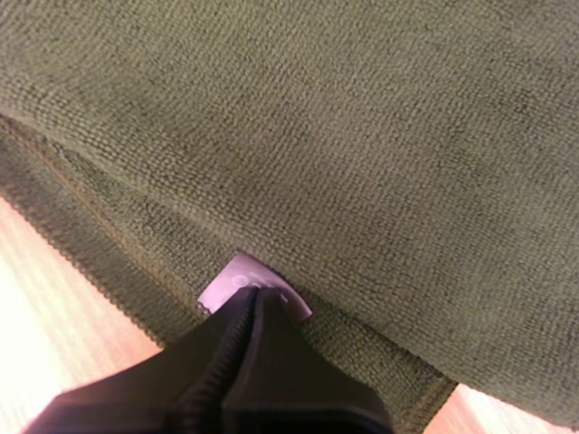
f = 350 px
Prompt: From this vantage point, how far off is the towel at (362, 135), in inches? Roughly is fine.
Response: about 6 inches

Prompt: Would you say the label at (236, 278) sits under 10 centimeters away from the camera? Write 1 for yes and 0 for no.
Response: 0

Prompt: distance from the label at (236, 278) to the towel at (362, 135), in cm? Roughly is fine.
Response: about 9 centimeters

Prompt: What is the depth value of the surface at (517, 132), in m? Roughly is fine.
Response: about 0.17 meters

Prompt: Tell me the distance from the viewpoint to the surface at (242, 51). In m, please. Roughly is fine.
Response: about 0.17 meters

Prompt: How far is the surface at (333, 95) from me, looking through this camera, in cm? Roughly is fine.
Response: about 17 centimeters

